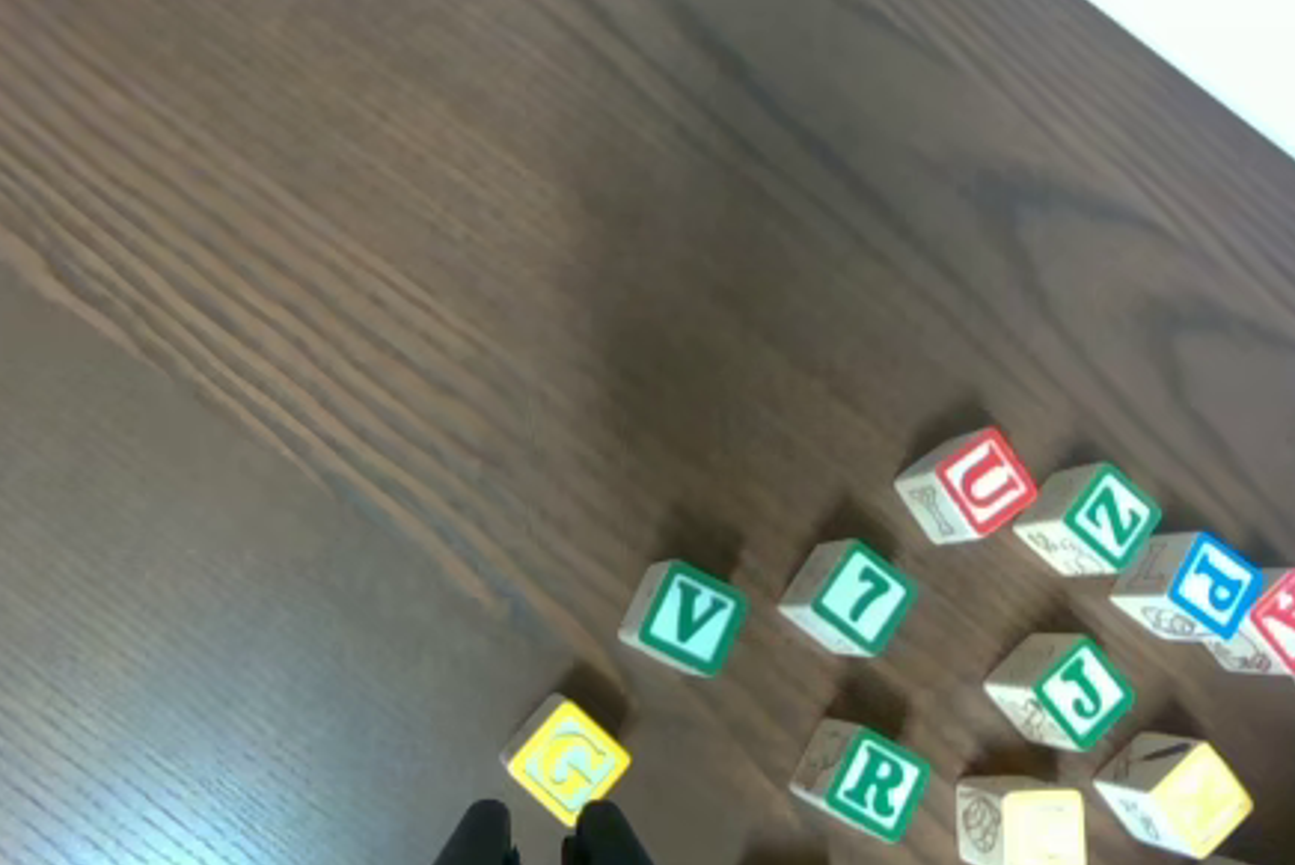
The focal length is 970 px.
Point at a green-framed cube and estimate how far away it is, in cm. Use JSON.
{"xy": [845, 601], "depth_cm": 32.8}
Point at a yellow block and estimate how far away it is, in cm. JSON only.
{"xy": [568, 765], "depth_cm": 31.0}
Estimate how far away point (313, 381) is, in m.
0.343
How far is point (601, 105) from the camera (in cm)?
36.7
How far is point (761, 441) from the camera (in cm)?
36.1
